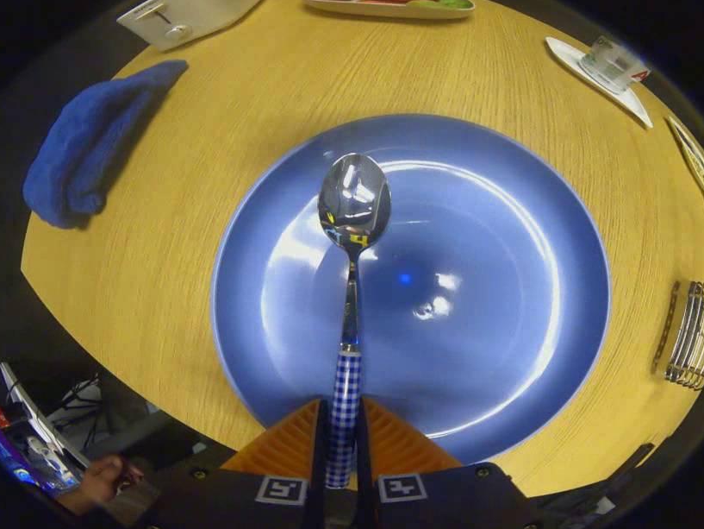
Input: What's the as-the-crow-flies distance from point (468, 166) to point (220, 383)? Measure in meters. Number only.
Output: 0.211
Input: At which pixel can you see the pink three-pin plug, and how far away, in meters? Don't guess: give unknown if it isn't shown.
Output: unknown
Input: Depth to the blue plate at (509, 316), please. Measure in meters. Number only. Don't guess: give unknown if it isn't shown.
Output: 0.133
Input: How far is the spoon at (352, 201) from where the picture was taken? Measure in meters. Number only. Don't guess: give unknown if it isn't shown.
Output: 0.133
